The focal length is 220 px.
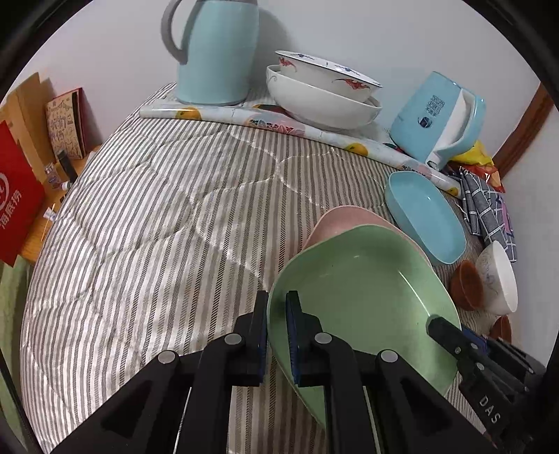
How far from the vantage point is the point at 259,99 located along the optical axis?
32.4 cm

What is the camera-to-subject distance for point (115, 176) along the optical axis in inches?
7.30

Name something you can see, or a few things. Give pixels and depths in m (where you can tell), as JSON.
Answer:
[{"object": "white bowl", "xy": [499, 279]}, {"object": "green plate", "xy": [362, 290], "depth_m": 0.157}, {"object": "blue kettle", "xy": [436, 118], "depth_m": 0.258}, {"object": "rolled patterned sheet", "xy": [266, 118], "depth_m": 0.257}, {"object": "pink plate", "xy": [346, 220], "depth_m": 0.186}, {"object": "light blue jug", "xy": [217, 48]}]

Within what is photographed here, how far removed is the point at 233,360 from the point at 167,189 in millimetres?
181

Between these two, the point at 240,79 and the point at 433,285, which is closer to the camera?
the point at 433,285

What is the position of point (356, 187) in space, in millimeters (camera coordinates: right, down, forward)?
(103, -70, 253)

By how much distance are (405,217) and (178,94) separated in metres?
0.380

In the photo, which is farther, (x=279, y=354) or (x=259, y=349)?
(x=279, y=354)

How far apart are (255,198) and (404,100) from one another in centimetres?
44.9

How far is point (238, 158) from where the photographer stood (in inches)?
9.15

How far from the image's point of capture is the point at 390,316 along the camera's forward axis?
0.149 metres

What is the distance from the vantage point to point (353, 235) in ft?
0.496

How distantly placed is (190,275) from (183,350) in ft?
0.190

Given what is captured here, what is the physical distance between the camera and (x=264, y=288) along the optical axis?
0.546 ft

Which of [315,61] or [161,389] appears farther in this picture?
[315,61]

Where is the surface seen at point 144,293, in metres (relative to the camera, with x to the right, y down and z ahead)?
(-0.101, 0.039, 0.140)

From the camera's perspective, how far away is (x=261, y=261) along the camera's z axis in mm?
177

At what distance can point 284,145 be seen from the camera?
26.3 cm
